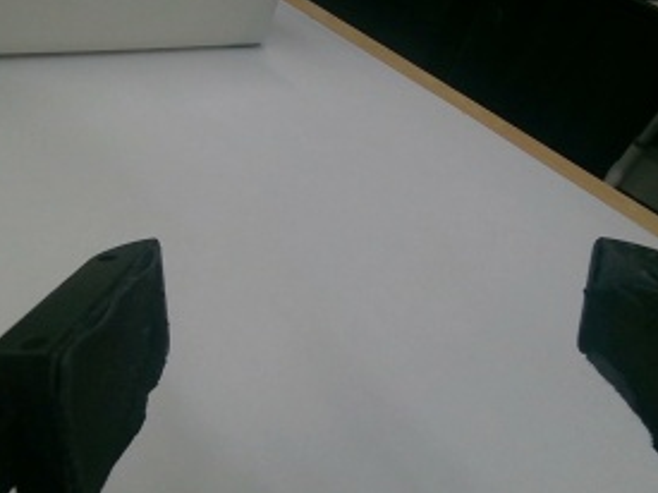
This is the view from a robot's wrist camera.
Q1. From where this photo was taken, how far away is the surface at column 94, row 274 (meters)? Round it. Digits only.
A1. 0.08

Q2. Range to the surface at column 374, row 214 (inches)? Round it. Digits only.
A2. 12

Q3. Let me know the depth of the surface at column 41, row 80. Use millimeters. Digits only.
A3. 301

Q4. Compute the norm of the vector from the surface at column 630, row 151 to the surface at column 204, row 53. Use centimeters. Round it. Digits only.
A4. 152

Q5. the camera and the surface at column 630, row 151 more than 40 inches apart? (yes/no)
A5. Yes.

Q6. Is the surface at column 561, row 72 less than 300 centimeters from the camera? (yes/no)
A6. Yes.

